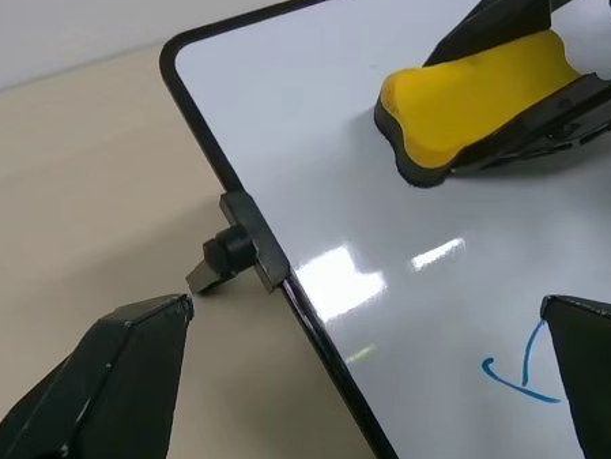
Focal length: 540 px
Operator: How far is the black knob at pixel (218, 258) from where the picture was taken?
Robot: ~0.165 meters.
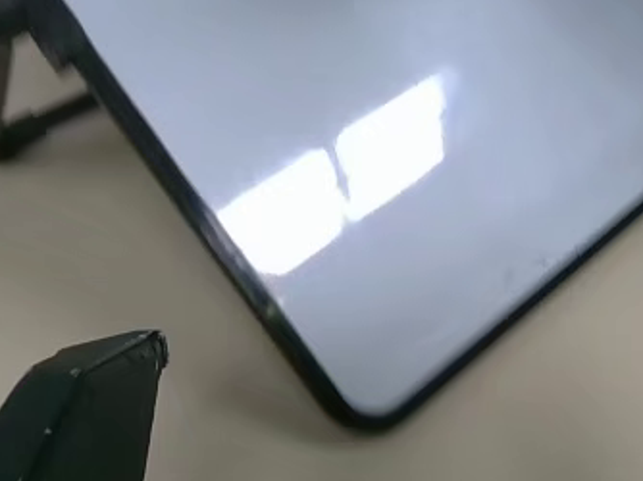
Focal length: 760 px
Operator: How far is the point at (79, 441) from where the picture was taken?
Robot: ~0.072 meters.
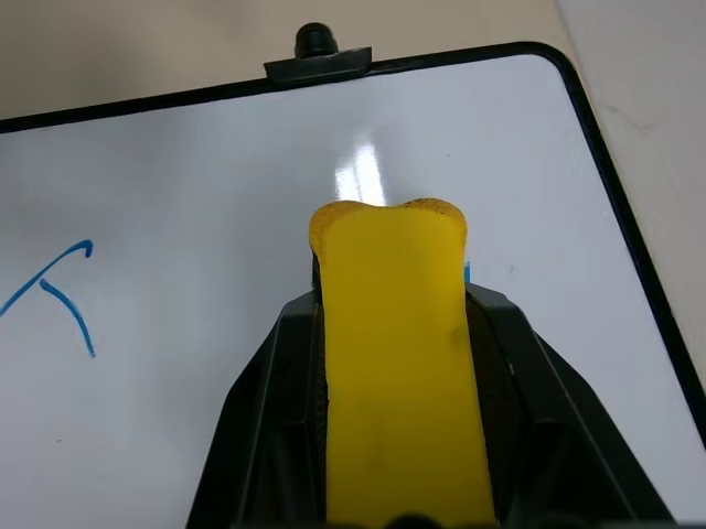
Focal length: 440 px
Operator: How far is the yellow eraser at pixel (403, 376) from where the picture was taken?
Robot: ~0.079 meters.
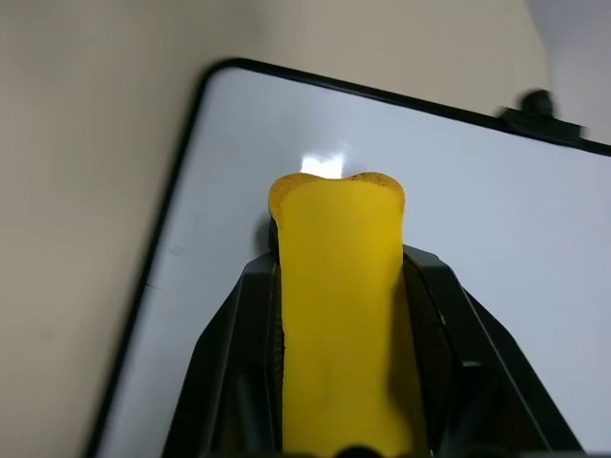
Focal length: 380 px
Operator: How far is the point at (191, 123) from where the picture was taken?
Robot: ~0.119 meters.
